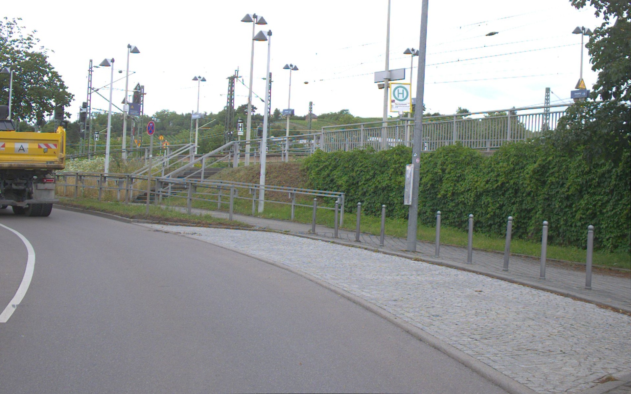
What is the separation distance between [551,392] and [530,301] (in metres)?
6.18

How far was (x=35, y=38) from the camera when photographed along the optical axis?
203 ft

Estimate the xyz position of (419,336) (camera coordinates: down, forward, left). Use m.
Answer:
(1.37, 10.86, -1.02)

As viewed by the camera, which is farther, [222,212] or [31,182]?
[222,212]

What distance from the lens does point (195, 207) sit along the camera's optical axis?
125 ft

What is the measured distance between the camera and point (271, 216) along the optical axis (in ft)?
118

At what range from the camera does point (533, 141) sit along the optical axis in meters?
31.7

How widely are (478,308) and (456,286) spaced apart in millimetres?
2764

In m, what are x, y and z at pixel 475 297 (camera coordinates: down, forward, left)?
(1.33, 14.43, -2.07)

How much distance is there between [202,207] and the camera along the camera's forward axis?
126ft

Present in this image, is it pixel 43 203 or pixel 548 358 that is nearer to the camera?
pixel 548 358

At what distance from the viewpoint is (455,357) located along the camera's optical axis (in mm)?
9640

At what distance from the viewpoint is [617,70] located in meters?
25.7

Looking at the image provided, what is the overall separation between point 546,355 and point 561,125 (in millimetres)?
22300

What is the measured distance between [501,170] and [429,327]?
21.1m

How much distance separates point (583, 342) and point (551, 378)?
2.27m

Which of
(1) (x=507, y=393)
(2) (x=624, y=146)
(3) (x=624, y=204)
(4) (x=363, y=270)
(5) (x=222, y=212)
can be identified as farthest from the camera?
(5) (x=222, y=212)

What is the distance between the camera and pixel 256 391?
8031 mm

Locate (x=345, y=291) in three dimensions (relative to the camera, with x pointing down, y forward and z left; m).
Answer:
(1.30, 14.95, -0.43)

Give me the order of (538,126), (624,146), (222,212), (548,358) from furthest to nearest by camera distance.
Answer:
(222,212)
(538,126)
(624,146)
(548,358)

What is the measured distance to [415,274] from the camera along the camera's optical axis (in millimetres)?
17579

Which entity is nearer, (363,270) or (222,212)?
(363,270)

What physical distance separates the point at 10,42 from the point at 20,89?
2593 mm
